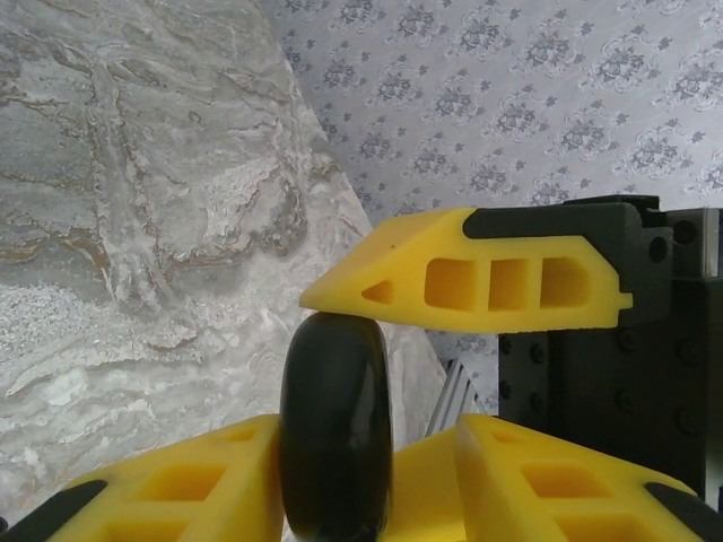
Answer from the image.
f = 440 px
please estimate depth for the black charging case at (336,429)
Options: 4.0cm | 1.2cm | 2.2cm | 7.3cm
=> 7.3cm
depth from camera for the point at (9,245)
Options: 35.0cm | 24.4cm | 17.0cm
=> 24.4cm
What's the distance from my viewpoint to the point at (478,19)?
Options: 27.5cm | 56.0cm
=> 56.0cm
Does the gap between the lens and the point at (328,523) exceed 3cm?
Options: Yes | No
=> Yes
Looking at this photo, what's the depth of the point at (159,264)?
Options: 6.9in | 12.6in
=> 12.6in
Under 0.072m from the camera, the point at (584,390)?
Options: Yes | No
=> No
